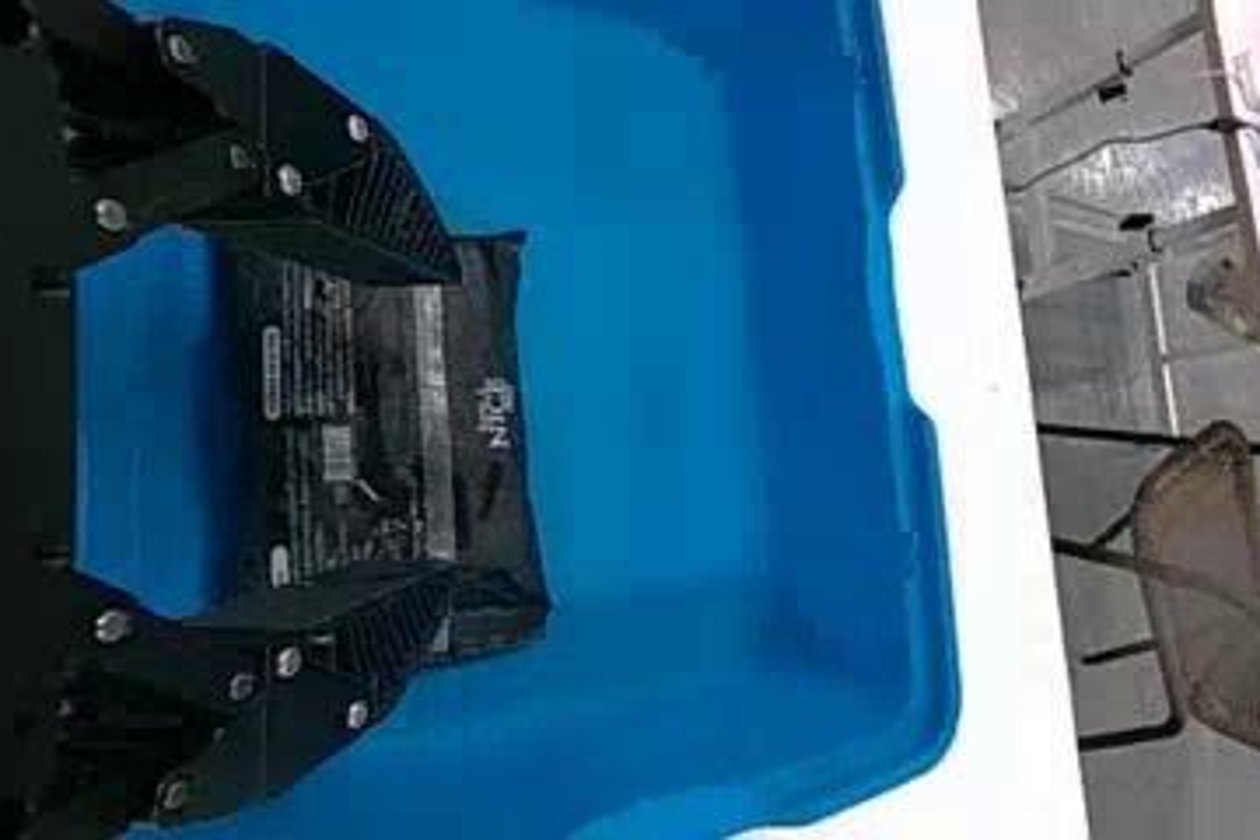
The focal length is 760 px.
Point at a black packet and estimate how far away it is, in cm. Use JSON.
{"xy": [376, 365], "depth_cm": 21.3}
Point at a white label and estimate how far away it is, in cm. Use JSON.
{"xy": [337, 432], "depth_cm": 20.5}
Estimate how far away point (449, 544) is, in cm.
22.0
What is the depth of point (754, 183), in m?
0.323
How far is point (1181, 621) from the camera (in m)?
1.232
